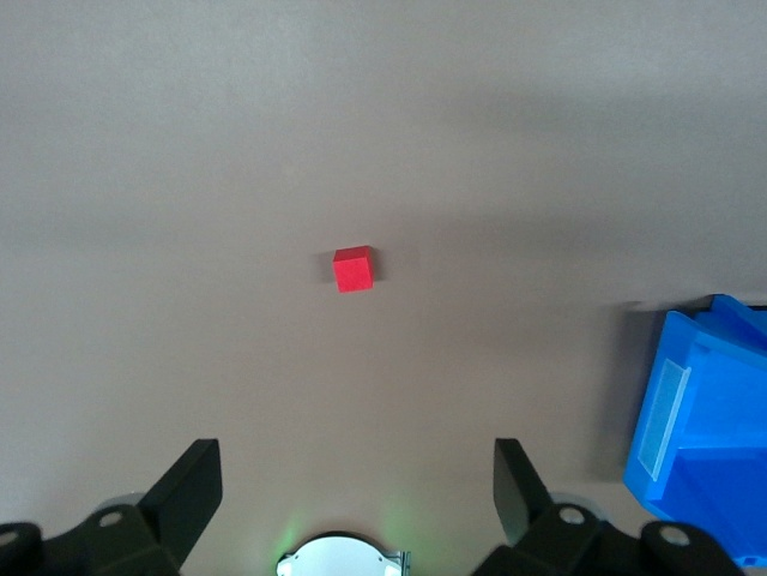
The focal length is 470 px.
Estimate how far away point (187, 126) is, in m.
0.432
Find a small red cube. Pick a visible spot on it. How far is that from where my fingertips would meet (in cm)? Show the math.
Where the fingertips would meet: at (358, 469), depth ≈ 16.4 cm
Small red cube: at (352, 263), depth ≈ 45.7 cm
Ahead = object depth - fingertip depth = 45.7 - 16.4 = 29.3 cm
Right of the fingertips ≈ -2.3 cm
Down from the fingertips ≈ -9.1 cm
Total distance = sqrt(ahead^2 + right^2 + down^2) = sqrt(29.3^2 + (-2.3)^2 + (-9.1)^2) = 30.8 cm
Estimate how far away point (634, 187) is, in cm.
44.9
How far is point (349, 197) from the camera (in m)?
0.459
